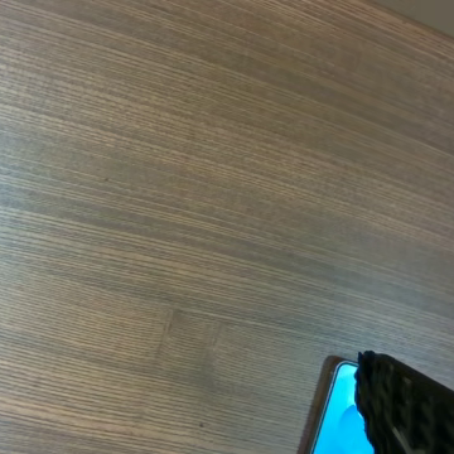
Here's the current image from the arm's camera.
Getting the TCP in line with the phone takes 12.8 cm right and 20.9 cm down.
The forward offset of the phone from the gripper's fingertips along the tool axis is 14.2 cm.
